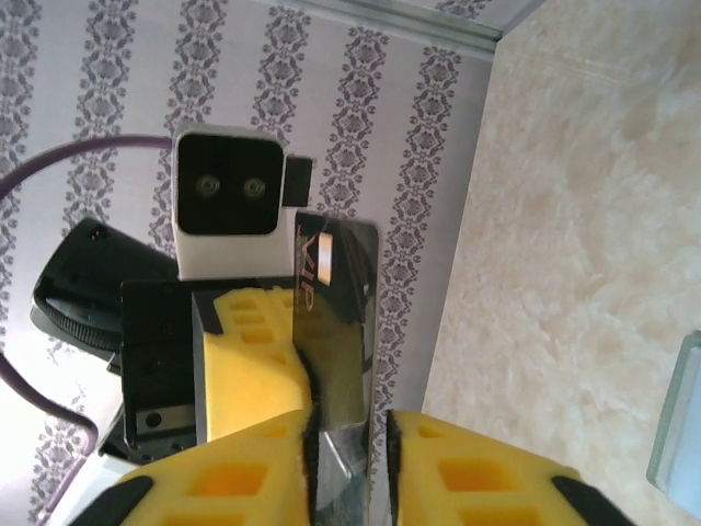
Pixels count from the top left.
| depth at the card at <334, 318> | 0.10 metres |
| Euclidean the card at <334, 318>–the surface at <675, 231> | 0.32 metres |
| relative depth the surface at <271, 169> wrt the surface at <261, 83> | -0.53 metres |
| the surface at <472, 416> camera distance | 0.56 metres |
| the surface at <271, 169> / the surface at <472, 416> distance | 0.49 metres |
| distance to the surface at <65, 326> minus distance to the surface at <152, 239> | -0.48 metres |
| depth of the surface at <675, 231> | 0.31 metres |
